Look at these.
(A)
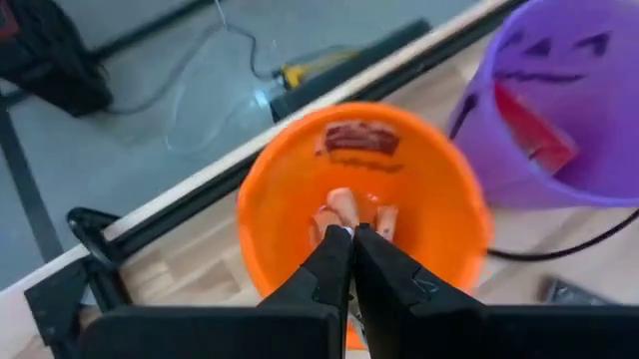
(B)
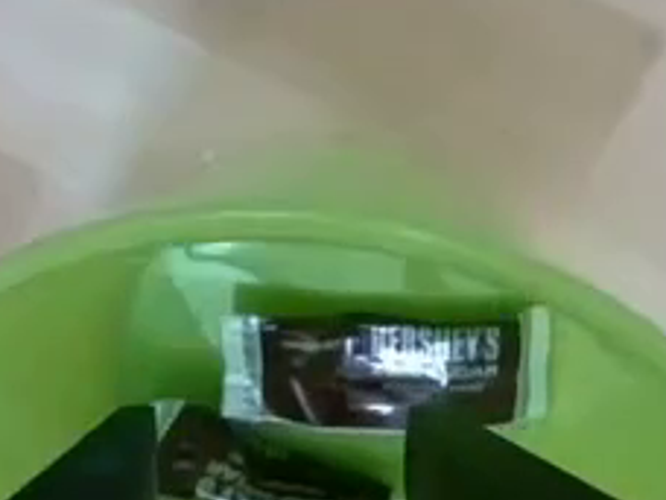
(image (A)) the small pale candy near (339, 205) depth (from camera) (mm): 321
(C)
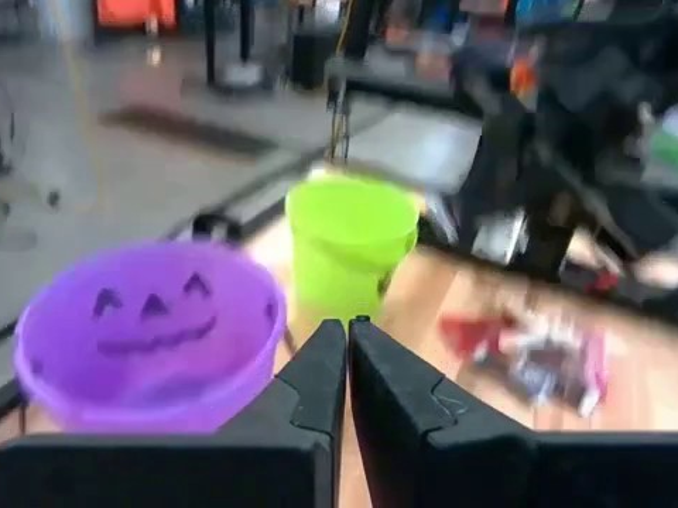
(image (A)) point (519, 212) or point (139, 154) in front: point (519, 212)
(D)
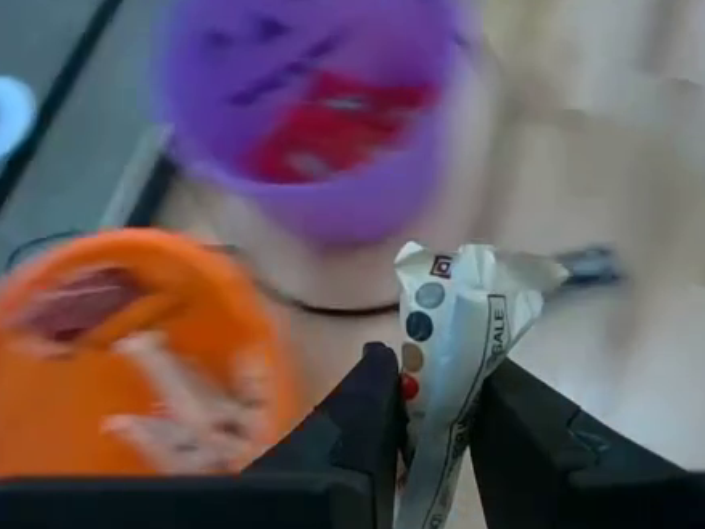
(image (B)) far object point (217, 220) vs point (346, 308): point (346, 308)
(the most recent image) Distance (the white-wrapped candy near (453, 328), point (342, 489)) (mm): 46
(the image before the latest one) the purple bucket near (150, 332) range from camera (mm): 394
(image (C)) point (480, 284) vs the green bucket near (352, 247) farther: point (480, 284)
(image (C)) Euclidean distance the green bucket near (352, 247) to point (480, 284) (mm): 239
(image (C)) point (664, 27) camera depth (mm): 278
